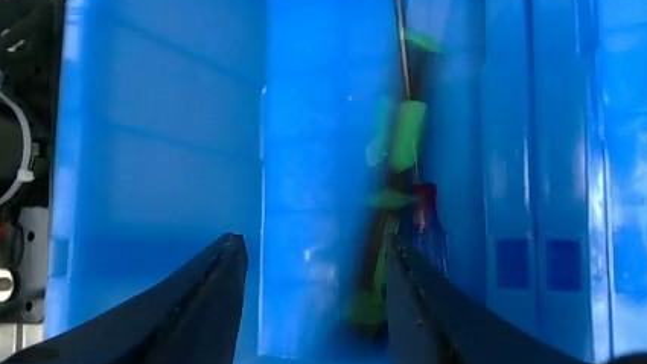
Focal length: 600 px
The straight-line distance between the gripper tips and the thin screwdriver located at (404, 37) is 5.7 in.
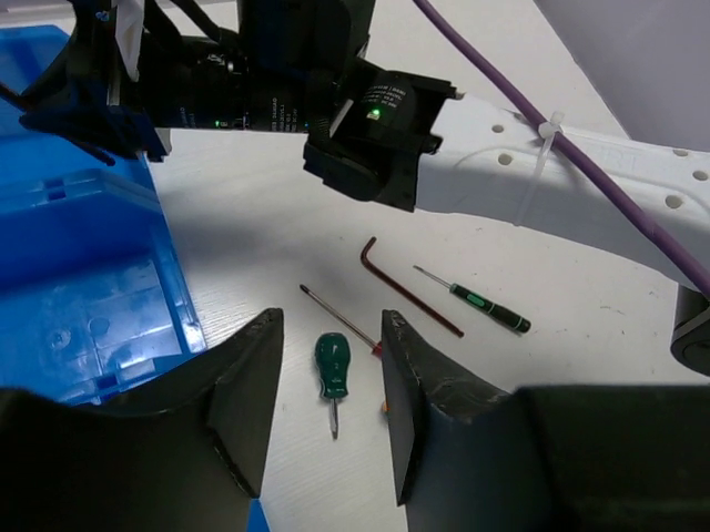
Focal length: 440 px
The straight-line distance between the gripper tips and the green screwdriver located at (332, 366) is 10.4 in.
